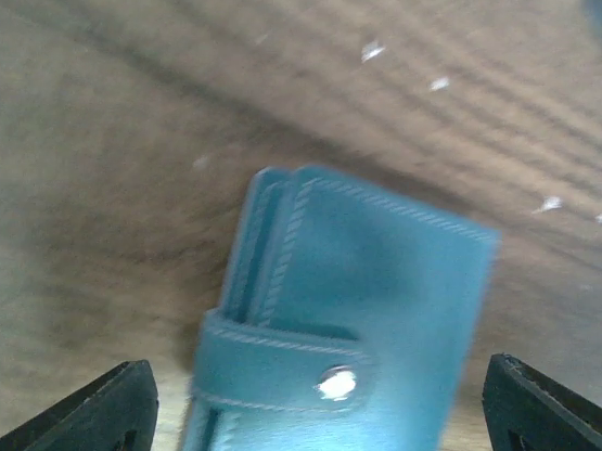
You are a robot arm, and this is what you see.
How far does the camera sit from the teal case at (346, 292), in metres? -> Approximately 0.113 m
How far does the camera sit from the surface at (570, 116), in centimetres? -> Approximately 16.2 cm
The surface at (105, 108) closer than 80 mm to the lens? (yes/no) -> No
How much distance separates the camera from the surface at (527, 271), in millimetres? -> Approximately 161 mm
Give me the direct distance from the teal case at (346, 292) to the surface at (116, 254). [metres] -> Approximately 0.061 m
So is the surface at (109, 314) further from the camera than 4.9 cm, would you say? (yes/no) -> Yes
